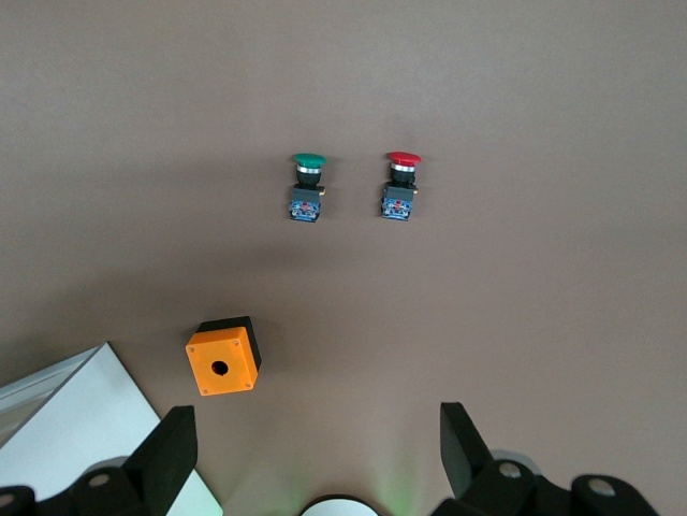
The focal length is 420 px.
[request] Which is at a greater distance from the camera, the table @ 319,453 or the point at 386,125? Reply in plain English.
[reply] I'd go with the table @ 319,453.
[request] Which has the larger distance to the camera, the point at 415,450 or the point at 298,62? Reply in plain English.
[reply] The point at 415,450 is the farther one.
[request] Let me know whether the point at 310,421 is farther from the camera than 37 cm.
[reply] yes
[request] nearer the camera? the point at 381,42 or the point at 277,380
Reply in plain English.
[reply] That would be the point at 381,42.
